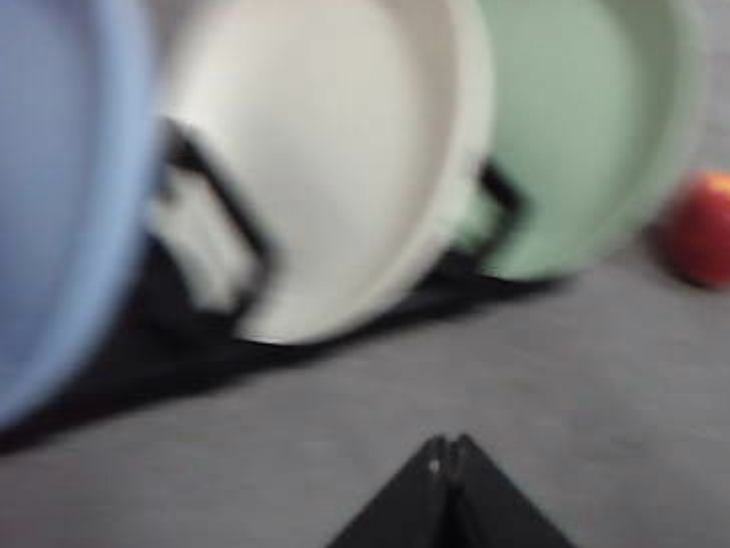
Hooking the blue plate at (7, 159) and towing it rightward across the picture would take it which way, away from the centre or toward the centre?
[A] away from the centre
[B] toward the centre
B
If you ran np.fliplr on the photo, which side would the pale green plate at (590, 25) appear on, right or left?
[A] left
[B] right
A
